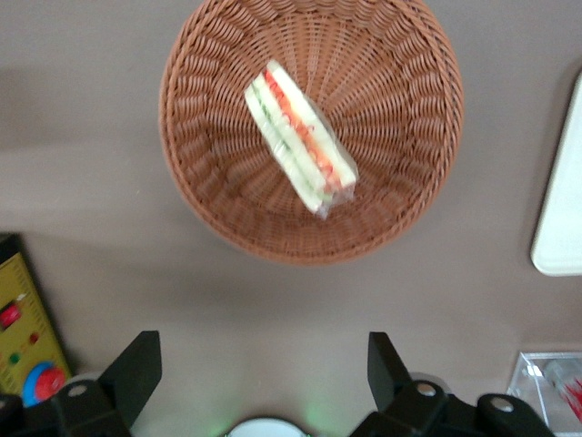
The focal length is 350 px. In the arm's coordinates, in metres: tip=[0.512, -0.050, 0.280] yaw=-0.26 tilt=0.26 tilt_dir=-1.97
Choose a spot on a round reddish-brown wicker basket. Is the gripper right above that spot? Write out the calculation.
Round reddish-brown wicker basket: at (375, 61)
Going straight down, the gripper lands at: (289, 175)
Gap right in the picture: about 0.087 m
Gap up in the picture: about 0.118 m
Picture right, in the arm's axes = (cos(yaw), sin(yaw)) = (cos(-0.26), sin(-0.26)) = (0.966, -0.257)
Picture up, in the arm's axes = (-sin(yaw), cos(yaw)) = (0.257, 0.966)
Move = gap right * picture right + gap up * picture up = 0.087 * (0.966, -0.257) + 0.118 * (0.257, 0.966) = (0.114, 0.092) m
Goal = tip + move = (0.512, -0.050) + (0.114, 0.092) = (0.626, 0.042) m
Distance to move = sqrt(0.114^2 + 0.092^2) = 0.146 m
Lined up (within 0.02 m)? 0.146 >= 0.02, so no
